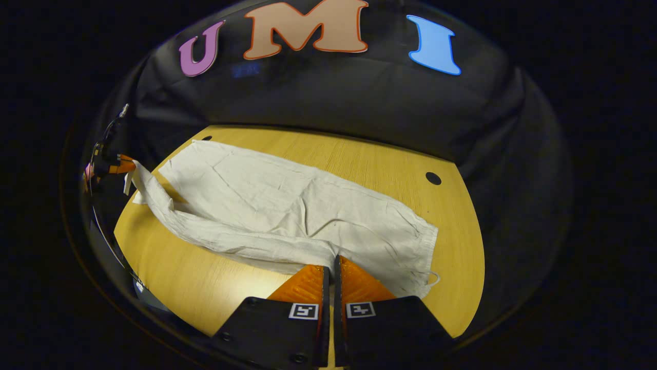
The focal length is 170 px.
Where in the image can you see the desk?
(195,288)

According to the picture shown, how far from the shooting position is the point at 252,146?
1.460 feet

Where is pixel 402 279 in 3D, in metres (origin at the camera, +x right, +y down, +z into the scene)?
(0.120, 0.167, 0.211)

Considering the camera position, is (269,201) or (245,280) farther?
(269,201)

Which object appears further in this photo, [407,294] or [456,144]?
[456,144]

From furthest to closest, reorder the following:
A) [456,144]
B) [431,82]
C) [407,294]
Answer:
[456,144]
[431,82]
[407,294]

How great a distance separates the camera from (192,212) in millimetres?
270

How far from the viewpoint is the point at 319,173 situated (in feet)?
1.222

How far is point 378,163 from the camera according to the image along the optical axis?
1.407 feet

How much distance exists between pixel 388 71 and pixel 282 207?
0.413 m

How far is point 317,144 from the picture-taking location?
0.468m

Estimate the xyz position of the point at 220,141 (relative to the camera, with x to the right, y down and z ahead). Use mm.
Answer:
(-379, -187, 457)

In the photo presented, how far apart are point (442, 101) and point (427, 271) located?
1.481 feet

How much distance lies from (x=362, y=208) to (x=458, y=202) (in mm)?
295

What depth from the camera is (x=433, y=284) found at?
8.11 inches

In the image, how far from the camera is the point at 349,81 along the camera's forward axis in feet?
1.042

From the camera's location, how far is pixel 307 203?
31.4 centimetres

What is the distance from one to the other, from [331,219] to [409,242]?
153 mm
